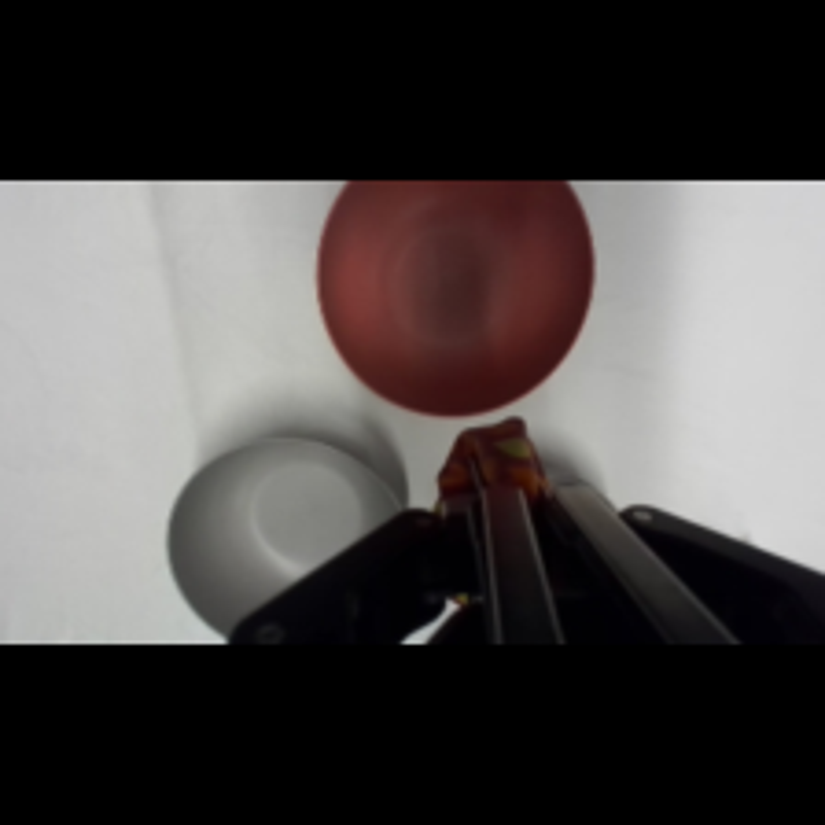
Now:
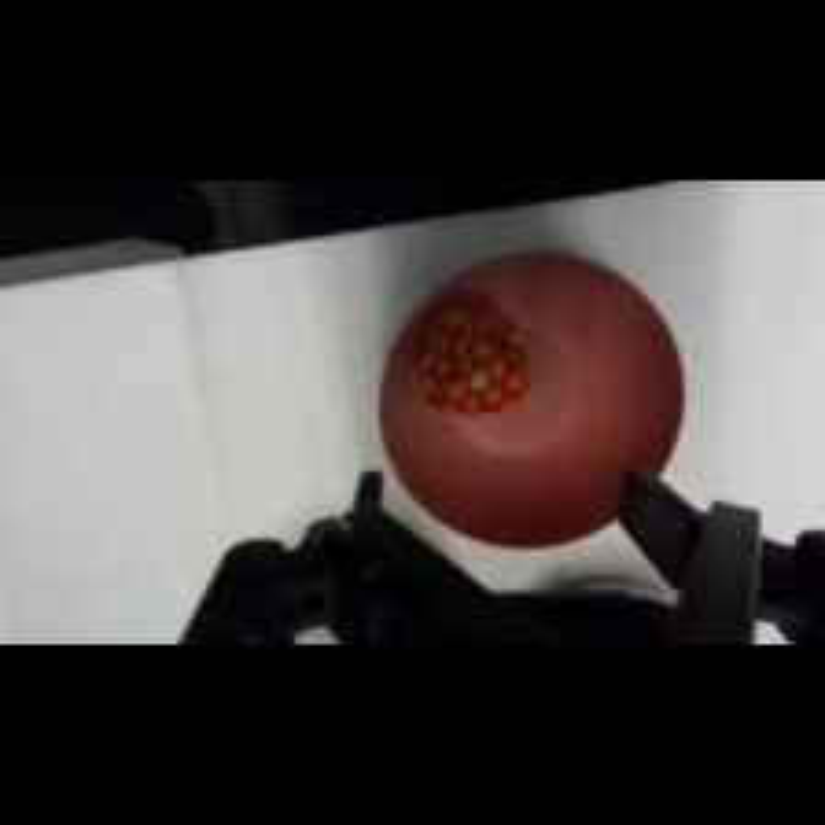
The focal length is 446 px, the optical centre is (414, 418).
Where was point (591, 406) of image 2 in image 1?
[518, 298]
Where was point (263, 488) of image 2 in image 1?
[211, 369]
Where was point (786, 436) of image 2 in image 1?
[687, 333]
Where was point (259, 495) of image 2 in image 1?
[208, 376]
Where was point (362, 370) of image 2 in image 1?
[308, 255]
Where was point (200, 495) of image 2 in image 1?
[150, 374]
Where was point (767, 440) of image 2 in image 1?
[671, 336]
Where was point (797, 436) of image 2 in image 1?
[696, 334]
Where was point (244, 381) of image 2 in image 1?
[193, 261]
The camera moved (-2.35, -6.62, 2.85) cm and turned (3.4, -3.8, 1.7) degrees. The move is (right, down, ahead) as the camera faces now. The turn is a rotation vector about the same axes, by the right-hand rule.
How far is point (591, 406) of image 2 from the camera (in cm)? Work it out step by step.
Same point in image 1: (518, 298)
Lens distortion: small
With the camera's turn undone = (518, 298) rotated by (-3.4, 3.8, -1.7) degrees = (545, 321)
Disparity in y = 321 − 406 = -85 px
Pixels from centre = 321 − 418 = -97 px
Depth = (focal length × move down − pixels from centre × move ahead) / disparity = (446 × (-6.62) − (-97) × 2.85) / (-85) = (-2952.52 − (-276.45)) / (-85) = -2676.07 / (-85) = 31.5 cm
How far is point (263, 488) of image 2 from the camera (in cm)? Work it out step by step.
Same point in image 1: (211, 369)
Lens distortion: small
With the camera's turn undone = (211, 369) rotated by (-3.4, 3.8, -1.7) degrees = (246, 402)
Disparity in y = 402 − 488 = -86 px
Pixels from centre = 402 − 418 = -16 px
Depth = (focal length × move down − pixels from centre × move ahead) / disparity = (446 × (-6.62) − (-16) × 2.85) / (-86) = (-2952.52 − (-45.6)) / (-86) = -2906.92 / (-86) = 33.8 cm
